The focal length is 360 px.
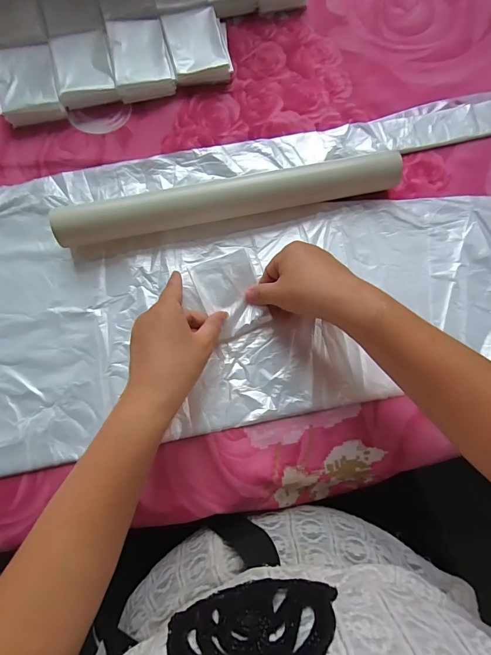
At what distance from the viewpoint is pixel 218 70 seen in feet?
1.379

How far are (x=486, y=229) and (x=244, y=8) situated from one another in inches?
15.52

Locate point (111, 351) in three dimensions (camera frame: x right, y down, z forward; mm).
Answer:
(-134, 24, 362)

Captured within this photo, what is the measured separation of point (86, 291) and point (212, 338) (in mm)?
152

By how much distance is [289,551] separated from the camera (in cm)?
32.3

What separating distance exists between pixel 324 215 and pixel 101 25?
34.1cm

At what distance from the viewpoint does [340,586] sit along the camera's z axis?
0.249 m

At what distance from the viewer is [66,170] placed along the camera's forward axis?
0.404 metres

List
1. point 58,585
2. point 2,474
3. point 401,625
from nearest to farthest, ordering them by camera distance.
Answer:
point 401,625 → point 58,585 → point 2,474

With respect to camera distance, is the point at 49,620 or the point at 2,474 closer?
the point at 49,620

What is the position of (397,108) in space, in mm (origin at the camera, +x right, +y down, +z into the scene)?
(181, -260, 428)

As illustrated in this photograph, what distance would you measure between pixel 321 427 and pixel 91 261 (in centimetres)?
29.1

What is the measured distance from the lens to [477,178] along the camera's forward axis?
0.408 metres

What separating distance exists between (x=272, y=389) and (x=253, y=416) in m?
0.032

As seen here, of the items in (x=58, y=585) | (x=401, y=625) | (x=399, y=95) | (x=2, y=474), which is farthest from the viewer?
(x=399, y=95)

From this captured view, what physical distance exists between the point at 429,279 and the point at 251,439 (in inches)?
9.73

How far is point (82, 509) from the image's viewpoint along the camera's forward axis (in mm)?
244

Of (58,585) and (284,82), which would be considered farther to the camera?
(284,82)

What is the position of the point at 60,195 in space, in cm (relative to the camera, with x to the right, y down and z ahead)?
(-20.1, -14.3, 39.1)

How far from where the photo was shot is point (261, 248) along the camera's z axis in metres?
0.386

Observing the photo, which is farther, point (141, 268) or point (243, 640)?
point (141, 268)

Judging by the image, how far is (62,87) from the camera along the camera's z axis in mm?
403

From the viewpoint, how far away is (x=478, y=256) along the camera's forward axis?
37.8cm
